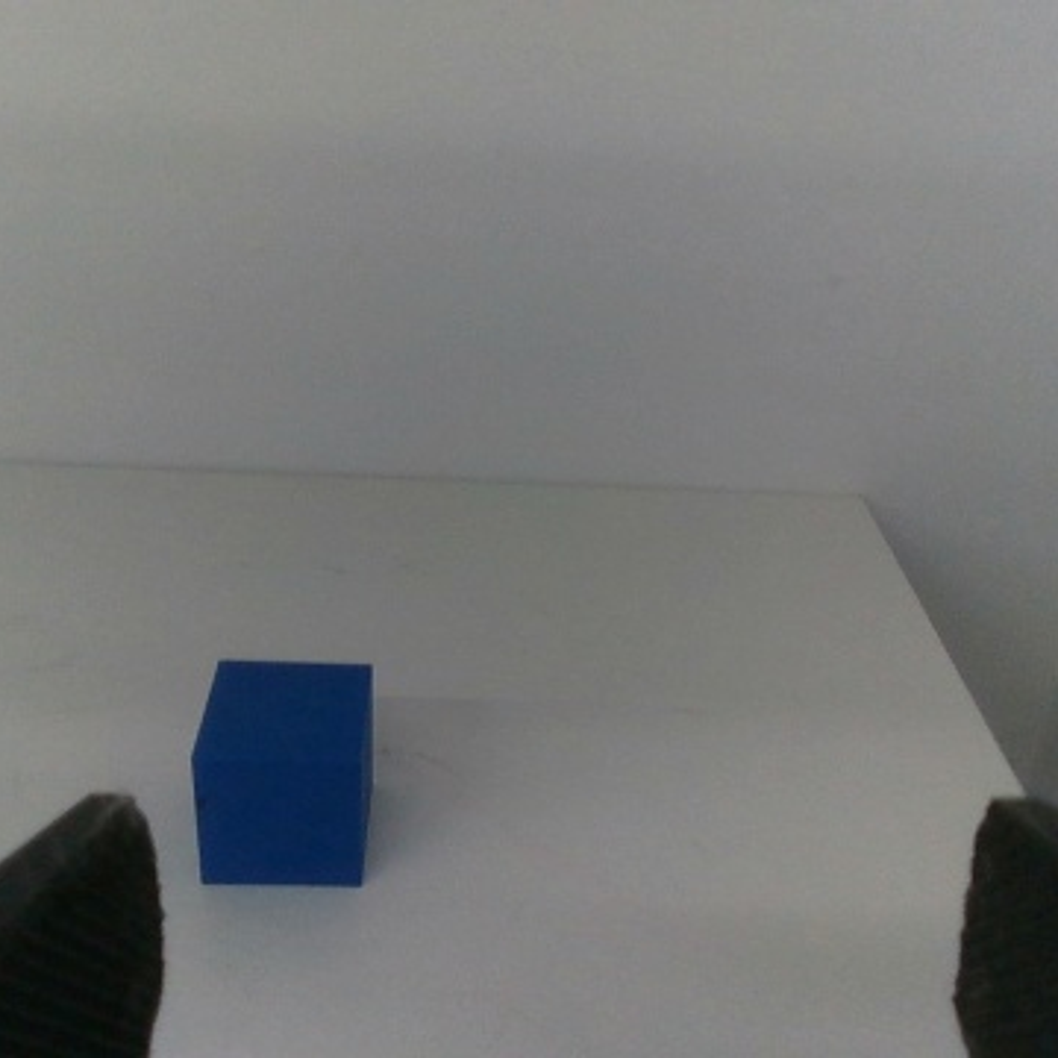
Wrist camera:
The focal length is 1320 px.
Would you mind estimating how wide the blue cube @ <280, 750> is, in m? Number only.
0.052
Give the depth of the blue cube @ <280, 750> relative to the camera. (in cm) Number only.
39.5
